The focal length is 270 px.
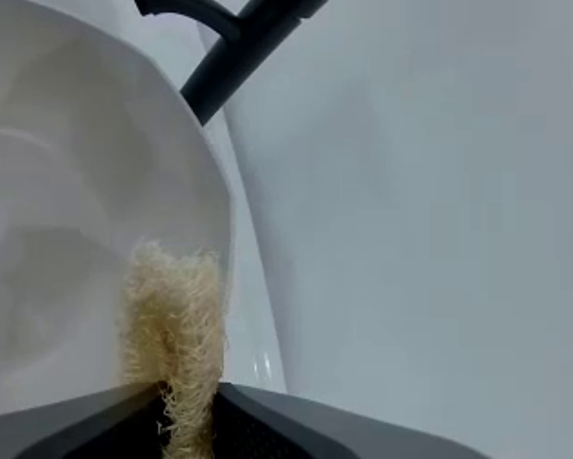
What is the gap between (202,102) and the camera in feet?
0.761

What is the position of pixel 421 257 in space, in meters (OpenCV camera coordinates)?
(0.102, 0.020, 0.210)

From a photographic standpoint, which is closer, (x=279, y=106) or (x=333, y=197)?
(x=333, y=197)

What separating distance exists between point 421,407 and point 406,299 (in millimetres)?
83

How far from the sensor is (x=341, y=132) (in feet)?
0.851

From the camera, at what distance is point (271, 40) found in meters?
0.193

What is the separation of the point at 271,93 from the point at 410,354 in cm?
29.6

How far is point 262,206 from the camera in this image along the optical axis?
0.308m

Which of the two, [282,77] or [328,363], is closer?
[328,363]

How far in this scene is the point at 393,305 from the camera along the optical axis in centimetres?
21.7

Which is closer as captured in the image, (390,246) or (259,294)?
(390,246)

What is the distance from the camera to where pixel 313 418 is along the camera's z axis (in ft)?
0.244

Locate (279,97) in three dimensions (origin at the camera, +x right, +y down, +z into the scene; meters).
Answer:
(-0.003, -0.150, 0.308)

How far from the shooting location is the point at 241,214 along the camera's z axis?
0.297 metres

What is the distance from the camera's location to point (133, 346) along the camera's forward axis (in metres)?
0.093

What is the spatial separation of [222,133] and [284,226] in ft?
0.433

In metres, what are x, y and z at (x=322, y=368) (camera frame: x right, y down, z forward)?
(0.039, 0.126, 0.243)

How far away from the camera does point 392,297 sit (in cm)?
21.9

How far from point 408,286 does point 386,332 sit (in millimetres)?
39

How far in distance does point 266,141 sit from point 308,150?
59 mm

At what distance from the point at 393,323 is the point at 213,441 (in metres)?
0.170
